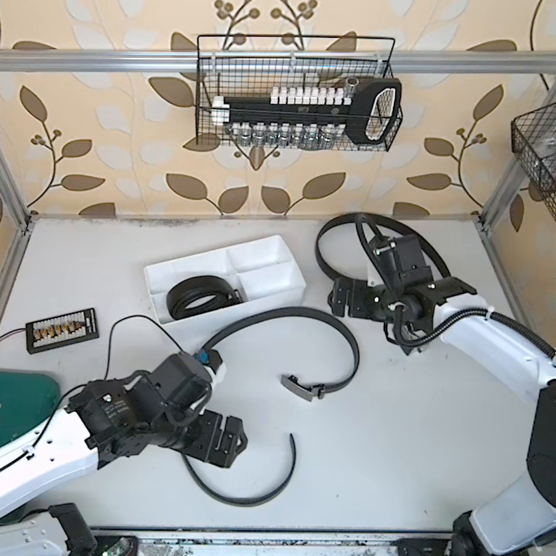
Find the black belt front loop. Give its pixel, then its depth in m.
(183, 298), 0.952 m
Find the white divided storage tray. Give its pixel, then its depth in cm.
(263, 269), 104.5 cm
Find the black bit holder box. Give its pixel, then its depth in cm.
(64, 329), 100.3 cm
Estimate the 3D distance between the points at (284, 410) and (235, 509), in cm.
20.3
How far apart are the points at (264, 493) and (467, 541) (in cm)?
30.3
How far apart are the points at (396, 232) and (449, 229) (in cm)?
12.5
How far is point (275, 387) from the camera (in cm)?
94.7
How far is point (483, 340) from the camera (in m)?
0.56
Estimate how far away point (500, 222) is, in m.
1.24
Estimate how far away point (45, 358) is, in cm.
99.1
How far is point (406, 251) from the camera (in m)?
0.71
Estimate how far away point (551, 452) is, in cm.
47.5
